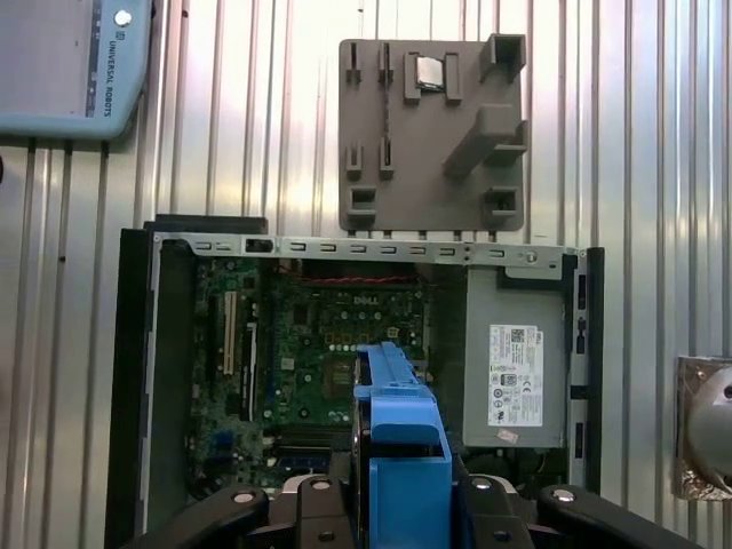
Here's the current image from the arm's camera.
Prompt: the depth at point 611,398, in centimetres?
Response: 51.1 centimetres

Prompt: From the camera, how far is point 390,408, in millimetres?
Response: 126 millimetres

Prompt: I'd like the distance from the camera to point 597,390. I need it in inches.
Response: 13.3 inches

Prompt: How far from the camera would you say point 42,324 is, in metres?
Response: 0.493 metres

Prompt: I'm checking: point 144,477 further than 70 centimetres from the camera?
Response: No

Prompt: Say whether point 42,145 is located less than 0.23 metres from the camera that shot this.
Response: No

